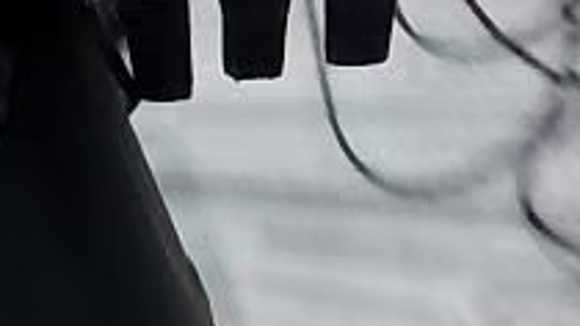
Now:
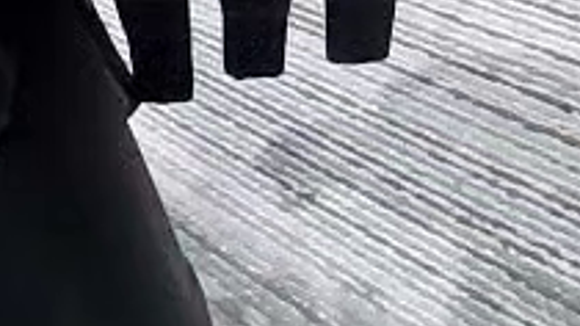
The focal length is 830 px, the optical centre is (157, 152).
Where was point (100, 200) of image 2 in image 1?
on the gripper
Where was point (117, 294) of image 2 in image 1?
on the gripper
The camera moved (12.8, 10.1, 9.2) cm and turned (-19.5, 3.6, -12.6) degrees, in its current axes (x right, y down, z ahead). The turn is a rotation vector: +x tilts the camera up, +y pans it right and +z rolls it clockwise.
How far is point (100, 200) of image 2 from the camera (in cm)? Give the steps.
Match in image 1: it moves with the camera, so can't triangulate
Estimated depth ≈ 7.1 cm
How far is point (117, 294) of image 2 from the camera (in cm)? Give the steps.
Match in image 1: it moves with the camera, so can't triangulate
Estimated depth ≈ 7.4 cm
